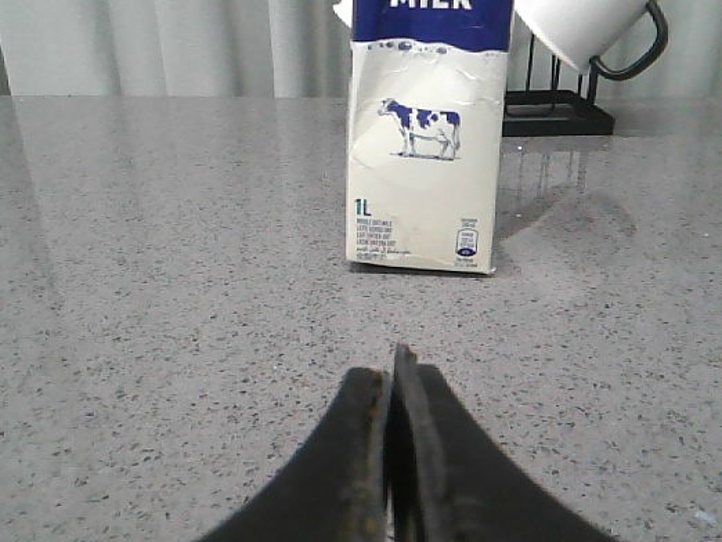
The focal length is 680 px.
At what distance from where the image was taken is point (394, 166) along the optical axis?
12.80 inches

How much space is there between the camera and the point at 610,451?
0.744 ft

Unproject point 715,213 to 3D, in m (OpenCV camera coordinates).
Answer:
(0.221, -0.036, 0.417)

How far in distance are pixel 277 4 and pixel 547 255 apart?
481 mm

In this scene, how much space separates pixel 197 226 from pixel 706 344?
0.29 m

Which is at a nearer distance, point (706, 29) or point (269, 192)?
point (269, 192)

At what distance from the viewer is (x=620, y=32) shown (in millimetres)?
540

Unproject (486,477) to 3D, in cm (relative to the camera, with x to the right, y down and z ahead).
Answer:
(1.5, 2.4, 8.0)

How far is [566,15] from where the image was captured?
0.53 meters

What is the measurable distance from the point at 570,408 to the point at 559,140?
0.38m

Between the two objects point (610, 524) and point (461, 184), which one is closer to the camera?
point (610, 524)

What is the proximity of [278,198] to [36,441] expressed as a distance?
9.89 inches

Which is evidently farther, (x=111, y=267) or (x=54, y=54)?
(x=54, y=54)

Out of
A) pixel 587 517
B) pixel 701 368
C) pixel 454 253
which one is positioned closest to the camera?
pixel 587 517

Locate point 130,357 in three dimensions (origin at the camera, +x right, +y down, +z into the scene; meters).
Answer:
(-0.095, 0.036, 0.288)

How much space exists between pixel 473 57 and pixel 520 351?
130mm

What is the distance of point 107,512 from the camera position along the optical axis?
211mm

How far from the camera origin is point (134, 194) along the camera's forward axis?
474mm

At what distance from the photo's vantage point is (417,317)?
0.31 metres

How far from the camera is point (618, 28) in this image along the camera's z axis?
0.54 metres

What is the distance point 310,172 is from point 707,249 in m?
0.28

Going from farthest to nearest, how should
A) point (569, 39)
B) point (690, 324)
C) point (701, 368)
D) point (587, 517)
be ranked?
point (569, 39) → point (690, 324) → point (701, 368) → point (587, 517)

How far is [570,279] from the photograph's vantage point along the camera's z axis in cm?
34.1
